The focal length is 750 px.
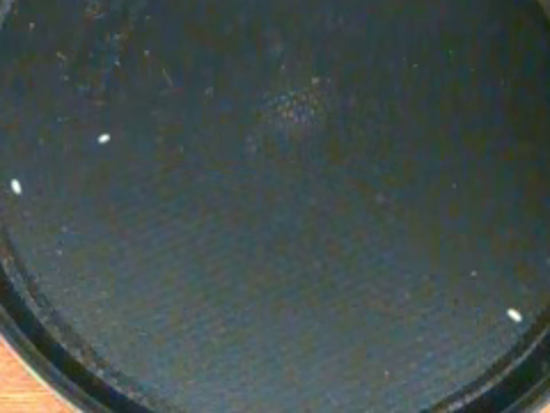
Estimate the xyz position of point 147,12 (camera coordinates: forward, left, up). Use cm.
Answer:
(38.7, 6.8, 10.3)

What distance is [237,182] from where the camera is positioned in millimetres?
370

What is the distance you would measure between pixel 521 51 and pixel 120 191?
0.235 meters

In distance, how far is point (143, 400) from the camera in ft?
1.101

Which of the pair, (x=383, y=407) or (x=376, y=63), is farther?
(x=376, y=63)

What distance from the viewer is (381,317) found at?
362mm

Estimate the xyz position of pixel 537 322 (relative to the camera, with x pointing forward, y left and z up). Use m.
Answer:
(0.373, -0.128, -0.056)

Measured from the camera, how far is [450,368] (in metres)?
0.360

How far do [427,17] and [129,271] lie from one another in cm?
21.5

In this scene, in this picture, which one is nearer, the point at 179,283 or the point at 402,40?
the point at 179,283

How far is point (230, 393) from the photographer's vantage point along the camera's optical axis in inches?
13.48

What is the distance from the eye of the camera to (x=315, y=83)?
39.1 centimetres

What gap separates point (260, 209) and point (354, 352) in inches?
3.16

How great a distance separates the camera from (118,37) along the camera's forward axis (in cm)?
38.1

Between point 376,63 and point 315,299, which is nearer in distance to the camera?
point 315,299

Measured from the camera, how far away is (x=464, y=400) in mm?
356

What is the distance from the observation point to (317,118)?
15.20 inches

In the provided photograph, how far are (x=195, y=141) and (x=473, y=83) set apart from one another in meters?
0.155

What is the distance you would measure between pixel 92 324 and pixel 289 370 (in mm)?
92

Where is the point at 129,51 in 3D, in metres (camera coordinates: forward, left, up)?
(0.380, 0.076, 0.081)

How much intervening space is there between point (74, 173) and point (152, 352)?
93 mm
